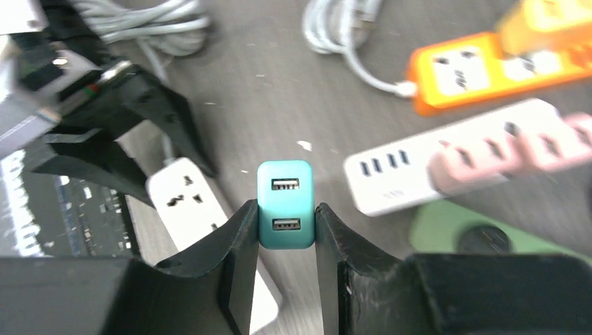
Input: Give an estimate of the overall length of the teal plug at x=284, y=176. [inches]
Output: 1.5
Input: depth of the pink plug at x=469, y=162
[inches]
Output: 7.3
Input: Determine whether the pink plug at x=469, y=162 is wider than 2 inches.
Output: No.
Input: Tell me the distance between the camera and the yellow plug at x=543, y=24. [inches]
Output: 7.3
